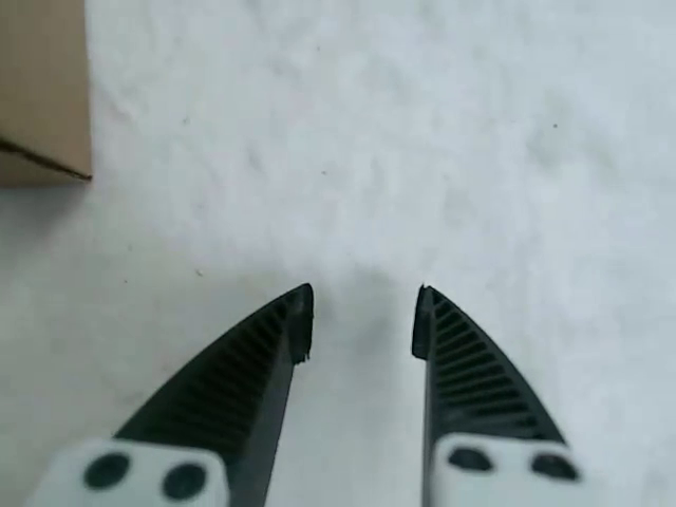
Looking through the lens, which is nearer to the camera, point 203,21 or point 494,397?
point 494,397

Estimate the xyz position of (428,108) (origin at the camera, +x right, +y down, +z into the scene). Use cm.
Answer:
(3.3, -4.7, 16.5)

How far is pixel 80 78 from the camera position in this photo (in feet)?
0.499

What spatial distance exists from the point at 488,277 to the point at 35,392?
153mm

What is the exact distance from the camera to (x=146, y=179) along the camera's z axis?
0.524ft

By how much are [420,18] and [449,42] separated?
0.013 meters

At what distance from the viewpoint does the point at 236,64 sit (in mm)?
163

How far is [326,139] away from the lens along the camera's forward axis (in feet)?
0.535

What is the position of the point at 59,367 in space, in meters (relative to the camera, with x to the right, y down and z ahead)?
(-0.088, 0.039, 0.155)

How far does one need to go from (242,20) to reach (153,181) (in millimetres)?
63

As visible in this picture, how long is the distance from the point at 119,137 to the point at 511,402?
0.463 ft

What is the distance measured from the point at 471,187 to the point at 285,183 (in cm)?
6.4

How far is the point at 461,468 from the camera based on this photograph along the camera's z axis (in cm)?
8.1

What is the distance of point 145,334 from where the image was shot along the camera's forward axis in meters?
0.156

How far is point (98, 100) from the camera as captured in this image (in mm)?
160

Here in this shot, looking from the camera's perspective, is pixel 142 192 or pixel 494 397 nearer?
pixel 494 397

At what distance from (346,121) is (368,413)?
0.321 feet

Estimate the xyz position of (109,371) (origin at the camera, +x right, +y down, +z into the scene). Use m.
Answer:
(-0.072, 0.040, 0.155)

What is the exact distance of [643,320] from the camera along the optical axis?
162 mm

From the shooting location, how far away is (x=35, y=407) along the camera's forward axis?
154 millimetres

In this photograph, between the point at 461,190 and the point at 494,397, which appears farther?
the point at 461,190
